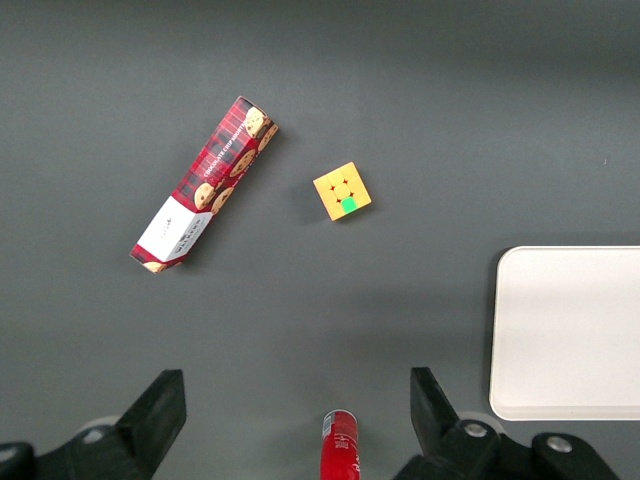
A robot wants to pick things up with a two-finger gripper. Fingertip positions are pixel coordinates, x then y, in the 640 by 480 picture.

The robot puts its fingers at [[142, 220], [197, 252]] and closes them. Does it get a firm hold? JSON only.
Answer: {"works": false, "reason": "off_balance"}

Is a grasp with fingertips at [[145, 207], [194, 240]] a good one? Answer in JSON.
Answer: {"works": false, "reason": "off_balance"}

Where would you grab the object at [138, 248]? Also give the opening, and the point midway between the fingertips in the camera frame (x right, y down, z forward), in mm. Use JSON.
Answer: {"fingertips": [[187, 156], [219, 216]], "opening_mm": 83, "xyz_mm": [-149, -73, 482]}

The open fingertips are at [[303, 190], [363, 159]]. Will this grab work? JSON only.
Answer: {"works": true}

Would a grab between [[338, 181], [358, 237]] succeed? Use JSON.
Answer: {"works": false, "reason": "finger_hits_object"}

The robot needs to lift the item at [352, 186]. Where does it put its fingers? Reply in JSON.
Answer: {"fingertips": [[315, 203], [366, 179]]}

